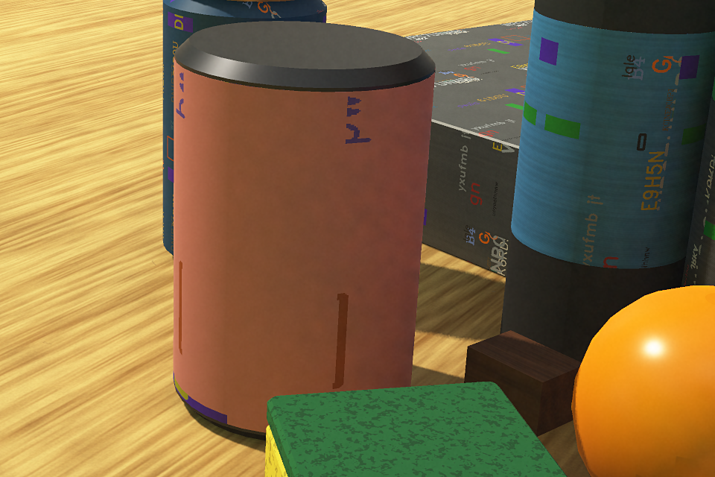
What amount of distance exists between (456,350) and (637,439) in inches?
5.13

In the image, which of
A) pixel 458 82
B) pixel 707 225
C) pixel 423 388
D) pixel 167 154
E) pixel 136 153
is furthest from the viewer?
pixel 136 153

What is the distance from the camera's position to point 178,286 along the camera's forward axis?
0.358 metres

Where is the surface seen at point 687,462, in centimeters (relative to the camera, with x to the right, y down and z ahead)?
(7.8, 5.3, 28.8)

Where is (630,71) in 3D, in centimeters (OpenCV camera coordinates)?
(8.2, -5.0, 36.8)

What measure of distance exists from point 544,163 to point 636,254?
41mm

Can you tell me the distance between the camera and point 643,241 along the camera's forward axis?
38.7 centimetres

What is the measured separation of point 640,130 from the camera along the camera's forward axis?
37.4 cm

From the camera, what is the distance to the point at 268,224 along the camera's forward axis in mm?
328

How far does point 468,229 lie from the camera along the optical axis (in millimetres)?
493

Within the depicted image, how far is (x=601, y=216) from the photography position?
1.260 feet

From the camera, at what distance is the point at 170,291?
0.454m

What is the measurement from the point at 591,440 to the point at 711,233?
0.095 metres

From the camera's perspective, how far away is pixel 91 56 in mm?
815

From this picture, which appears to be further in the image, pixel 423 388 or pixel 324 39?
pixel 324 39

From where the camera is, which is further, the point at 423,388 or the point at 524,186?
the point at 524,186

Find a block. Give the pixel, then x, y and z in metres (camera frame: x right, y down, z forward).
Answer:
(526, 377), at (0.050, 0.041, 0.364)

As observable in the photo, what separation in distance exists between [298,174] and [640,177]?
11.8cm
